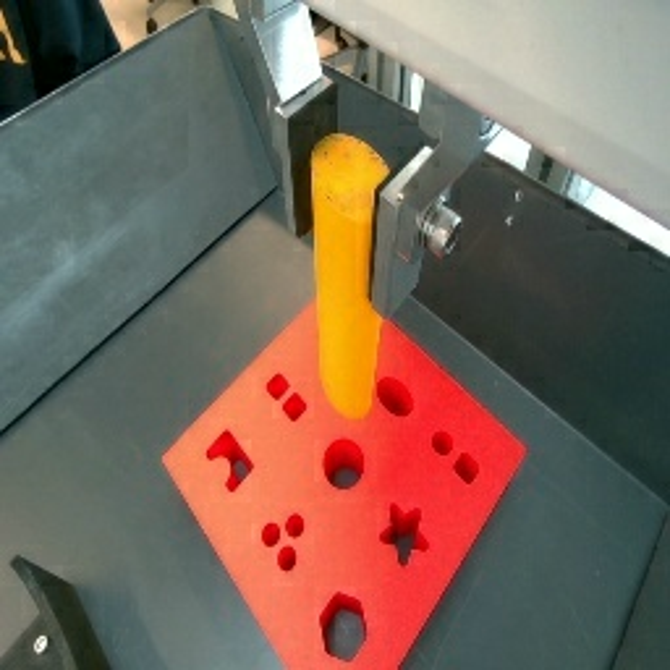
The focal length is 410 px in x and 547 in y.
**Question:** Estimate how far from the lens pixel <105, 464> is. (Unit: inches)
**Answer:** Depth: 16.7 in.

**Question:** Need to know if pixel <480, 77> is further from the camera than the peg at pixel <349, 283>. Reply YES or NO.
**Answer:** NO

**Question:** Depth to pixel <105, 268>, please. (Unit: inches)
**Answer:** It's about 19.6 in away.

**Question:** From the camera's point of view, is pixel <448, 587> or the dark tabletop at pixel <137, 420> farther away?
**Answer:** The dark tabletop at pixel <137, 420> sits farther back.

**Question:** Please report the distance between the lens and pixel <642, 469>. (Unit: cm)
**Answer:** 37.1 cm or so.

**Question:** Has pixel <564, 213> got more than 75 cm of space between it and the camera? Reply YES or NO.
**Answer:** NO

